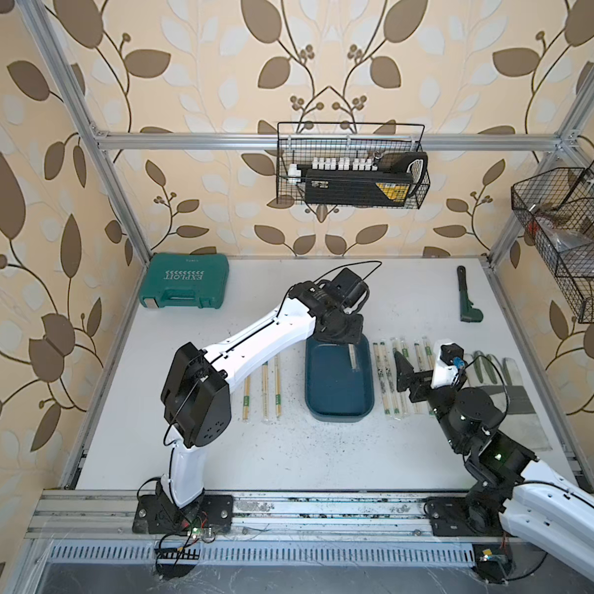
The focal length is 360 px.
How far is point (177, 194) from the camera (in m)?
1.077
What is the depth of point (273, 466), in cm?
83.4
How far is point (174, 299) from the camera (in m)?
1.102
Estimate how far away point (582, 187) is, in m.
0.837
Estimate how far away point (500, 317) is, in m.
1.079
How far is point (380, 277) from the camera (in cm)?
119.3
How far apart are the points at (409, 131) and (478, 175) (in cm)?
26.0
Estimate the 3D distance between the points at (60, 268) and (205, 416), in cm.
60.5
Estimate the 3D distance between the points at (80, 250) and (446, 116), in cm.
97.1
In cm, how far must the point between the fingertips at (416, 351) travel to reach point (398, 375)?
7.1
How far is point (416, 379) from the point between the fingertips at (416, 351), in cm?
9.5
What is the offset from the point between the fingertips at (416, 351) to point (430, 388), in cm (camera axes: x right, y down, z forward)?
-0.1, 5.6, -8.6
